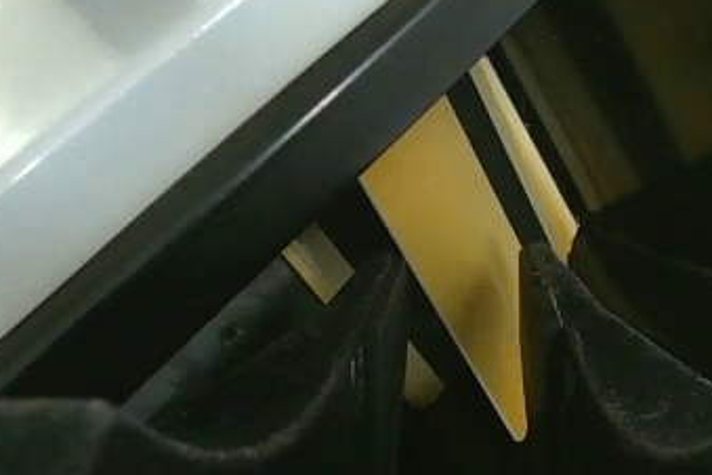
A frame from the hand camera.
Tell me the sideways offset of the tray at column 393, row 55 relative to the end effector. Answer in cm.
left by 0.6
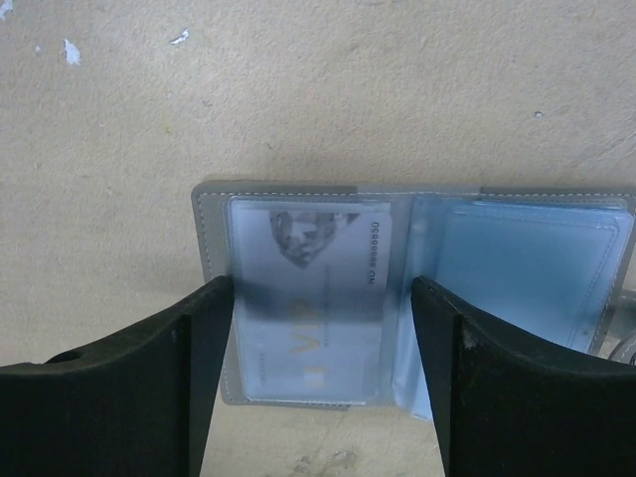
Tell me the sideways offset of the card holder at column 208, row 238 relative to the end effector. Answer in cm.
left by 4.4
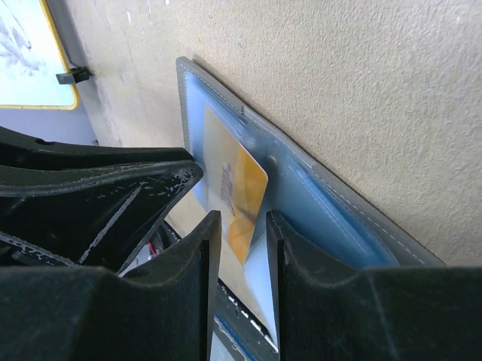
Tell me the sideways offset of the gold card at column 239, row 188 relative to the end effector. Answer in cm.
left by 0.2
